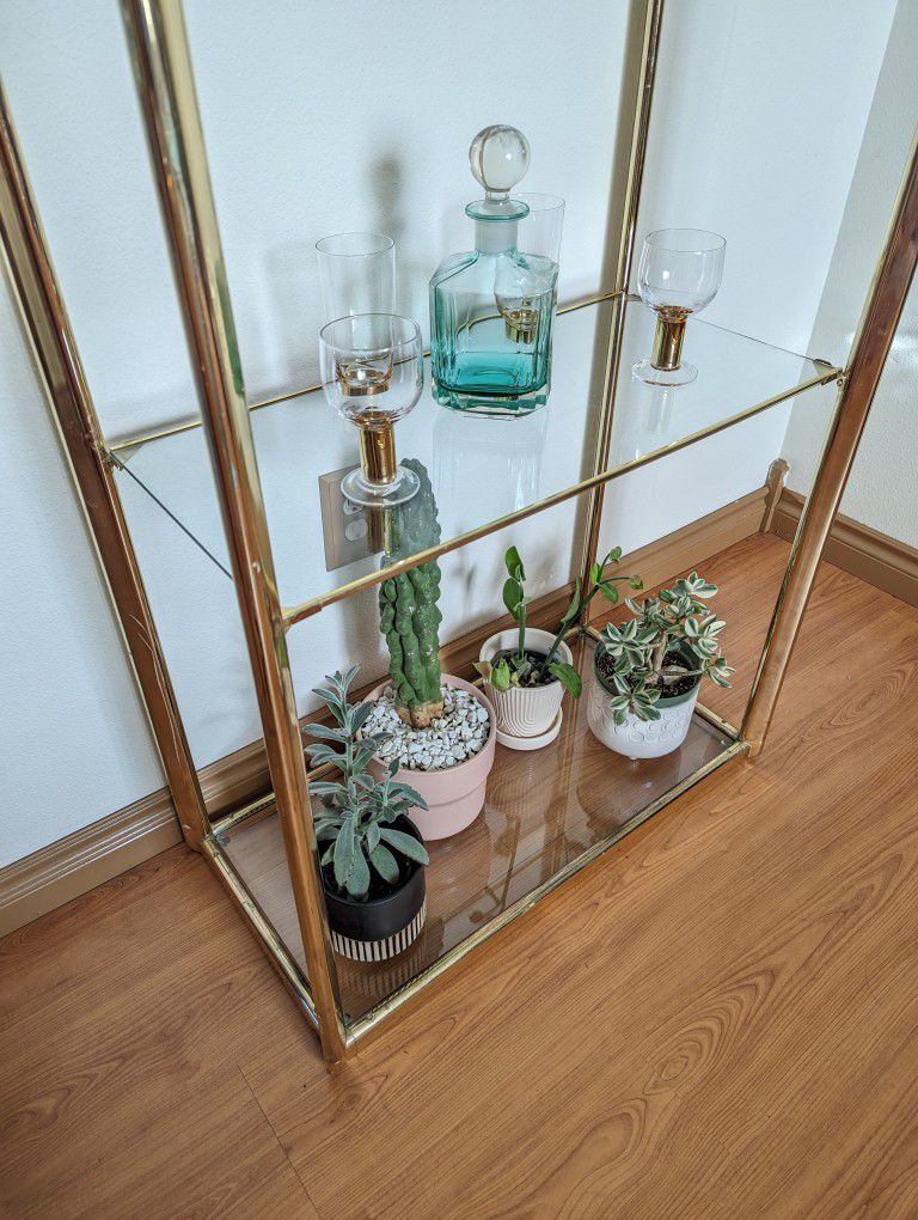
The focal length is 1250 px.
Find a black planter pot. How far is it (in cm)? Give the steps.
Position in the image: (379, 913)
Edges: (344, 956), (423, 841)
Size in the image = sqrt((423 - 344)**2 + (956 - 841)**2) = 140 px
Actual size ~ 11.9 cm
Distance = focal length * actual size / size in the image = 1250 * 11.9 / 140 = 106.2 cm
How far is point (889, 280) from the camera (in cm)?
98.9
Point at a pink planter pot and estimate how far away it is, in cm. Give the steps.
Position in the image: (448, 782)
Edges: (439, 837), (463, 679)
Size in the image = sqrt((463 - 439)**2 + (837 - 679)**2) = 160 px
Actual size ~ 14.9 cm
Distance = focal length * actual size / size in the image = 1250 * 14.9 / 160 = 116.4 cm
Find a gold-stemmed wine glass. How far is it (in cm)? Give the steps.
Position in the image: (675, 296)
Edges: (660, 384), (687, 230)
Size in the image = sqrt((687 - 660)**2 + (384 - 230)**2) = 156 px
Actual size ~ 13.5 cm
Distance = focal length * actual size / size in the image = 1250 * 13.5 / 156 = 108.2 cm
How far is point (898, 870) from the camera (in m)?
1.196
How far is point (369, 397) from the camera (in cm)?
93.6
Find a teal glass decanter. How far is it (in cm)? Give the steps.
Position in the image: (499, 291)
Edges: (487, 413), (513, 127)
Size in the image = sqrt((513 - 487)**2 + (413 - 127)**2) = 287 px
Actual size ~ 22.6 cm
Distance = focal length * actual size / size in the image = 1250 * 22.6 / 287 = 98.4 cm
